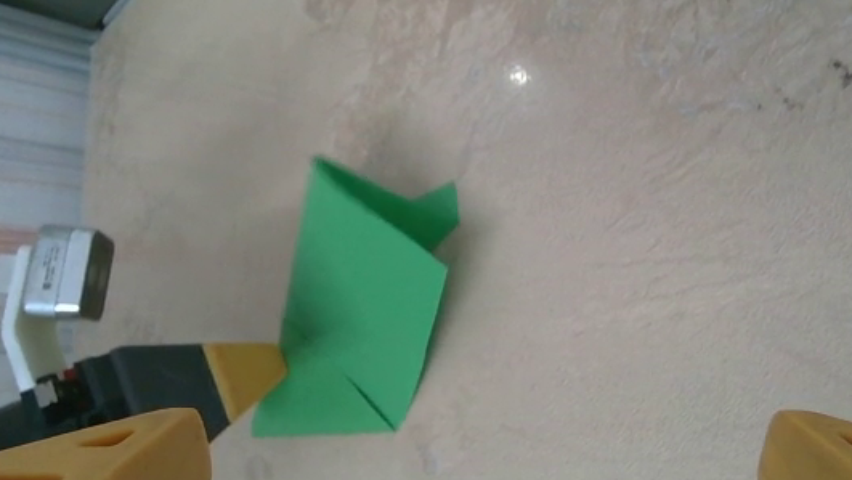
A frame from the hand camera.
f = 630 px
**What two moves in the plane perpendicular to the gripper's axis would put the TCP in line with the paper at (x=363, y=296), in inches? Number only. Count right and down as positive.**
(-2.3, 3.8)

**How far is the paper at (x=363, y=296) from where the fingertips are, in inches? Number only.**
8.3

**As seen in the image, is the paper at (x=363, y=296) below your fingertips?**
no

